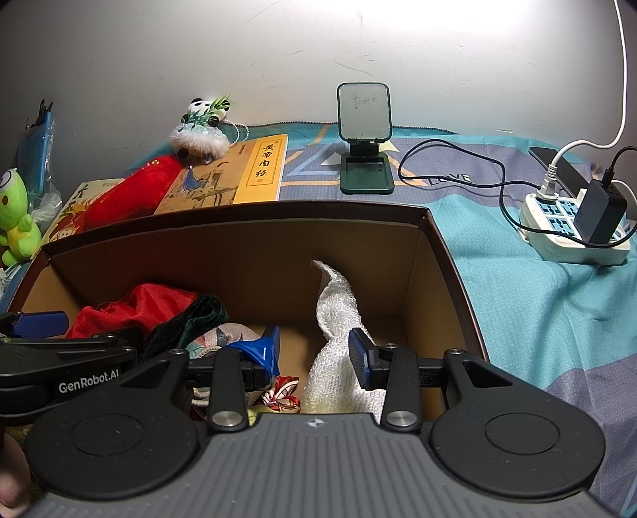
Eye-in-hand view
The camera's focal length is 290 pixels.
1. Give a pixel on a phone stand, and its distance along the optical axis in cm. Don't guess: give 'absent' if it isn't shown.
x=364, y=159, 41.6 centimeters
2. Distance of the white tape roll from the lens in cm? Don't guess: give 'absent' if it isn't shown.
absent
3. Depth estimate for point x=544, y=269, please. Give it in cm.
23.0 centimeters
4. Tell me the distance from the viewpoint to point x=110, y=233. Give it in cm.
18.9 centimeters
